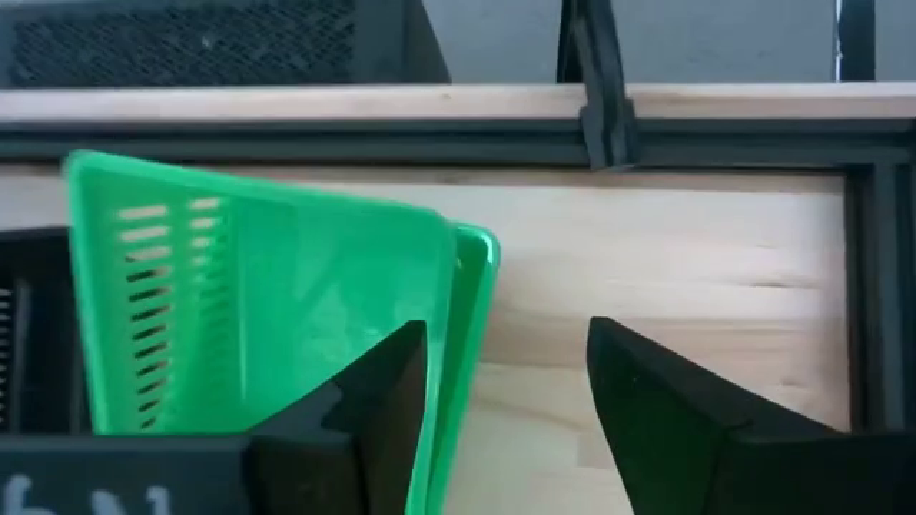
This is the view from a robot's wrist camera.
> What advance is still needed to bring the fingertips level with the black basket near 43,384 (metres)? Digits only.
0.125
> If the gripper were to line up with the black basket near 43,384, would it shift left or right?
left
